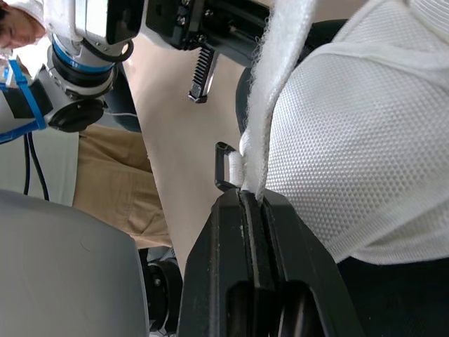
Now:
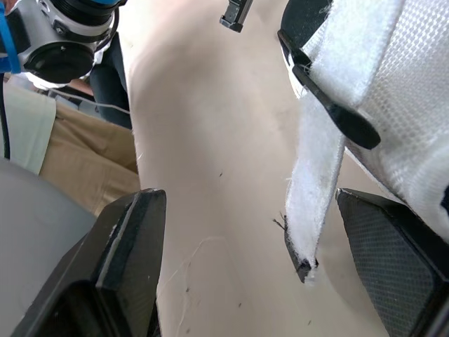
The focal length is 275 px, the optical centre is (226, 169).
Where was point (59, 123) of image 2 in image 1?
[84, 141]
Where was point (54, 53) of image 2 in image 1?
[72, 111]
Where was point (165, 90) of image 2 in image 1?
[164, 128]
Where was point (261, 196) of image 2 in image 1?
hidden
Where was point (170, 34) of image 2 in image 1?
[161, 71]
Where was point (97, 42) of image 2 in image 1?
[102, 91]
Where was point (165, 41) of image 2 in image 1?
[158, 78]
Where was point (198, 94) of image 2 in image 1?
[189, 135]
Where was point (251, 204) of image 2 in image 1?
hidden
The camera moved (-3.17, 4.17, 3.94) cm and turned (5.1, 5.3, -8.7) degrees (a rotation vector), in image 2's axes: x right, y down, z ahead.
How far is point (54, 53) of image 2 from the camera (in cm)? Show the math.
Same point in image 1: (72, 111)
Lens distortion: small
Without the rotation = (72, 111) rotated by (-5.1, -5.3, 8.7) degrees = (49, 108)
Shift in y = 108 - 53 = 55 px
Pixels from centre = 108 - 169 = -61 px
Depth = (focal length * move down - pixels from centre * move ahead) / shift = (275 * 4.17 - (-61) * 3.94) / 55 = (1146.75 - (-240.34)) / 55 = 1387.09 / 55 = 25.2 cm
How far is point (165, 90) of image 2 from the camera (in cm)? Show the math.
Same point in image 1: (164, 128)
Lens distortion: small
Without the rotation = (164, 128) rotated by (-5.1, -5.3, 8.7) degrees = (143, 141)
Shift in y = 141 - 90 = 51 px
Pixels from centre = 141 - 169 = -28 px
Depth = (focal length * move down - pixels from centre * move ahead) / shift = (275 * 4.17 - (-28) * 3.94) / 51 = (1146.75 - (-110.32)) / 51 = 1257.07 / 51 = 24.6 cm
